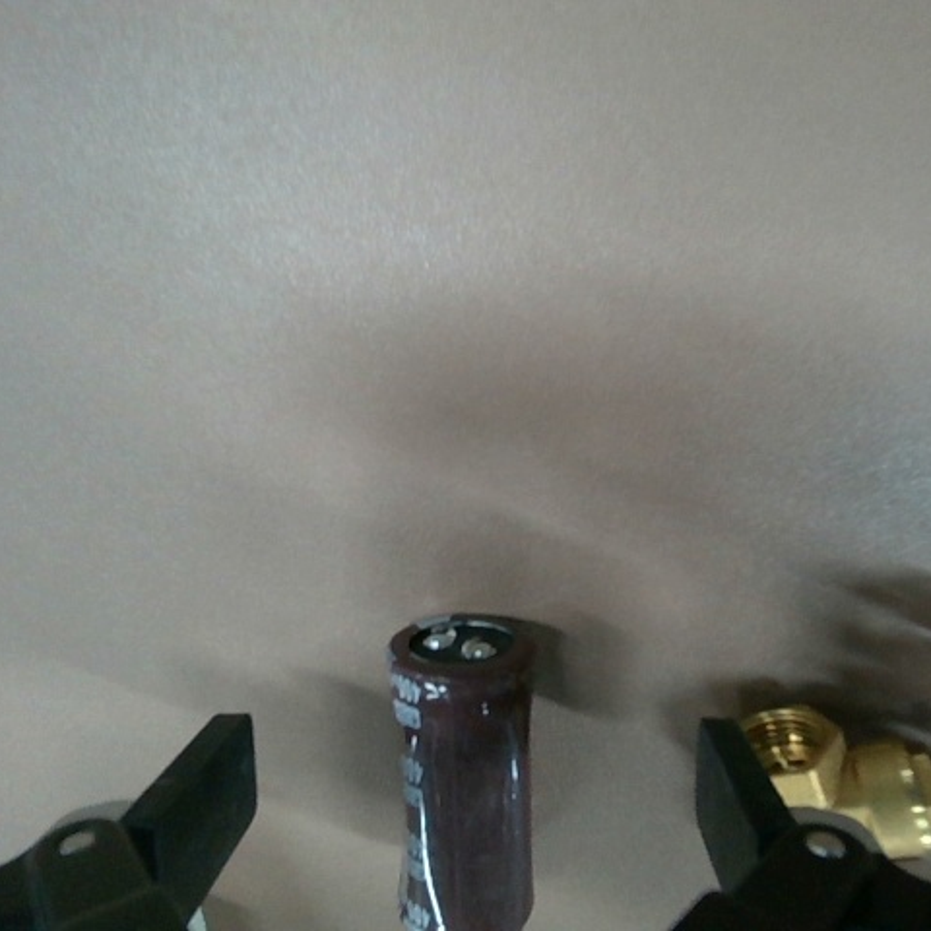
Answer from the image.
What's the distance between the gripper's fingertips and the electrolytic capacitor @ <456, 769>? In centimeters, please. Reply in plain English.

The gap from the gripper tips to the electrolytic capacitor @ <456, 769> is around 2.2cm.

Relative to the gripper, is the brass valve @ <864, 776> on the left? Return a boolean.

false

